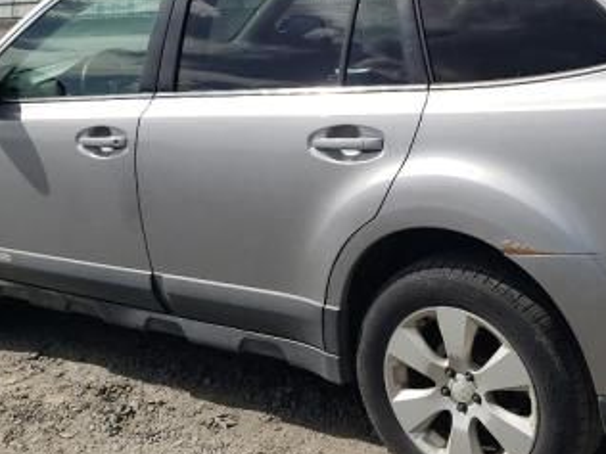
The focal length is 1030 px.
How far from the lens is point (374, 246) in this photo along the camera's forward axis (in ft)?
10.1

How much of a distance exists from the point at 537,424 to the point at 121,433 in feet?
5.48

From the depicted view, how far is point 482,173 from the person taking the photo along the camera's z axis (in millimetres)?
2762

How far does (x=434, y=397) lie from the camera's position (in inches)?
121

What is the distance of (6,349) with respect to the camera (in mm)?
4839

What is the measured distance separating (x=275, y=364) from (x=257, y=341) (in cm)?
79

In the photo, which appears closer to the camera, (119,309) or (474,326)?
(474,326)

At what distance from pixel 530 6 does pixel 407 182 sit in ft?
1.98

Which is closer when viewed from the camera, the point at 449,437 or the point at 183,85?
the point at 449,437

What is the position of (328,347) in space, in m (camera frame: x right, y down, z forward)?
(0.08, 0.38, 3.32)

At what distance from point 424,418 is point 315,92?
1.05 m

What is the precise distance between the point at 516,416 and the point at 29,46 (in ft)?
8.47

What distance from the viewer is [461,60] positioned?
2919 millimetres

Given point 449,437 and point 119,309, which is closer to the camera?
point 449,437

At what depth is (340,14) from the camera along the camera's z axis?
3.25 metres

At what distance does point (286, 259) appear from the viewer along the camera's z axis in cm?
333

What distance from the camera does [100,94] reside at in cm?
395

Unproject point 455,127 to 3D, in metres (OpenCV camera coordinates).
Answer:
(0.42, -0.28, 2.84)

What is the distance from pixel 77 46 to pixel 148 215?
919mm

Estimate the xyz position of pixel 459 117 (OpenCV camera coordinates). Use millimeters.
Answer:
(434, -304, 2833)

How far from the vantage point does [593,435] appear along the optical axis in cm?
281
